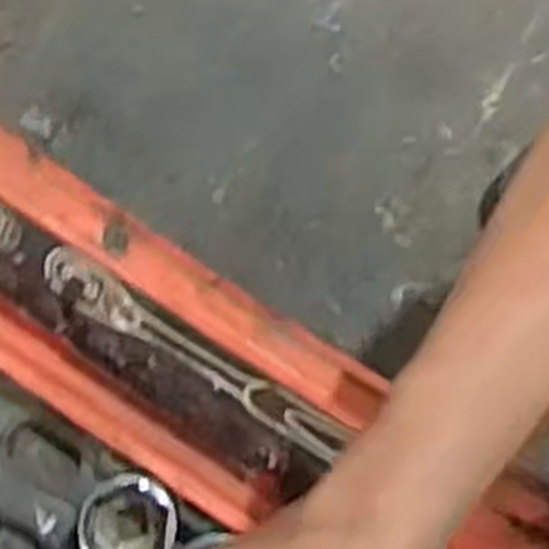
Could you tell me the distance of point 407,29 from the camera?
664 mm

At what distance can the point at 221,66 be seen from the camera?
67.8cm

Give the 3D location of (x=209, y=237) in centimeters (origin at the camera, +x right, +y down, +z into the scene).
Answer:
(-3.8, -2.3, 68.0)

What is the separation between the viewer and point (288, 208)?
26.65 inches

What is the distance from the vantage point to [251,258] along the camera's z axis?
681 millimetres

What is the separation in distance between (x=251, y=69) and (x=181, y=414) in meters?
0.230

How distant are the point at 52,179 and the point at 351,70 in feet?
0.781

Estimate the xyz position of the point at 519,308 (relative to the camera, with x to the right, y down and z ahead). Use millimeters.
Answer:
(72, 10, 333)

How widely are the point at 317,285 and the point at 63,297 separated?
0.190 meters

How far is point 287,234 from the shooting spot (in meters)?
0.678

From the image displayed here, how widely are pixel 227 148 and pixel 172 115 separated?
0.039m

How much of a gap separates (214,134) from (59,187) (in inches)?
7.90

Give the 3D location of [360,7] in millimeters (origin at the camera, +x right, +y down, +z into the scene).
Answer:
(51, -159, 665)

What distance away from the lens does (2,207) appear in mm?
511

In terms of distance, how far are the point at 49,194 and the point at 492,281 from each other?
22.8 cm

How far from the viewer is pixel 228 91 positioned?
0.679 m

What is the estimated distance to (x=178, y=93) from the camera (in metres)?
0.681

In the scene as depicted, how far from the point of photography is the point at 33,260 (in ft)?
1.734
